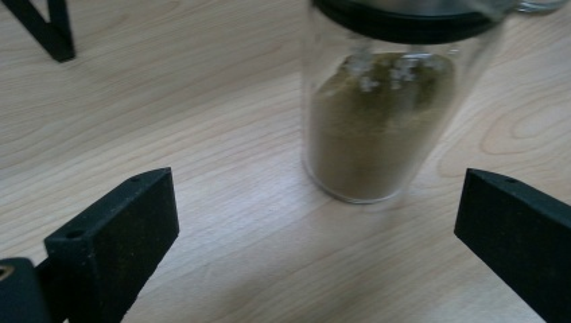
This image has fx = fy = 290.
(1) So how far away from us is point column 263, row 131 in this picture? Use centimeters.
Solution: 19.5 cm.
(2) Find the distance between point column 451, row 158 and the camera. Use centimeters.
Solution: 18.2 cm.
(3) How much is the distance from point column 11, row 143 to point column 32, row 216? Use centimeters.
Solution: 5.5 cm.
(4) What's the camera depth reading for point column 32, row 216? Use centimeters.
Solution: 15.7 cm.
(5) Tell me how far into the scene point column 11, row 143 sits, measured from the camera. Use centimeters.
Solution: 17.7 cm.
(6) What's the depth of point column 505, row 170 in this frame? Use centimeters.
Solution: 17.4 cm.
(7) does point column 550, row 158 sit closer to the lens than point column 190, row 50 does
Return a boolean.
Solution: True
